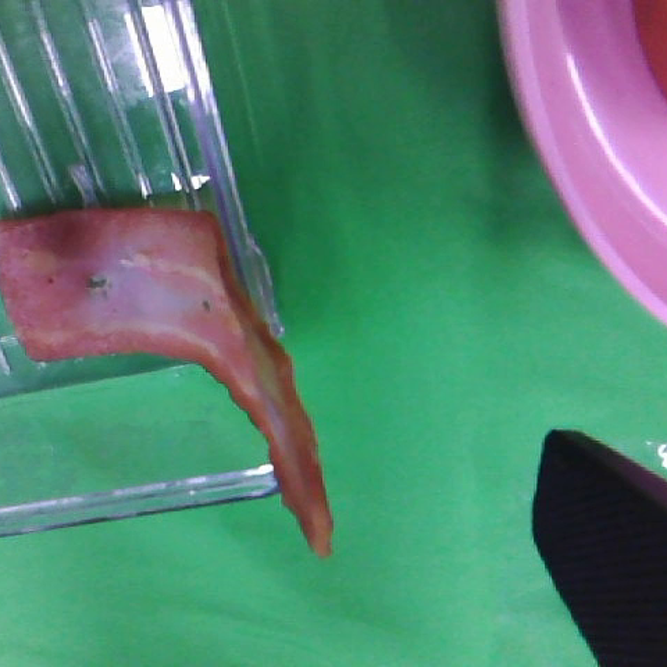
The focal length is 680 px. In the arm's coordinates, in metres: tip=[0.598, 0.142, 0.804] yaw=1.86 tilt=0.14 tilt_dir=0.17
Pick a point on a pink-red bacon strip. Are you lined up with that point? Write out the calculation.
Pink-red bacon strip: at (97, 281)
Going straight down, the gripper lands at: (260, 372)
Error right in the image ≈ -0.043 m
Error up in the image ≈ 0.004 m
Image right, in the arm's axes = (cos(yaw), sin(yaw)) = (cos(1.86), sin(1.86)) = (-0.285, 0.958)
Image up, in the arm's axes = (-sin(yaw), cos(yaw)) = (-0.958, -0.285)
Move = error right × image right + error up × image up = -0.043 × (-0.285, 0.958) + 0.004 × (-0.958, -0.285) = (0.008, -0.042) m
Goal = tip + move = (0.598, 0.142) + (0.008, -0.042) = (0.606, 0.100) m
Distance to move = √(0.008² + (-0.042)²) = 0.043 m
Lined up (within 0.02 m)? 0.043 ≥ 0.02, so no
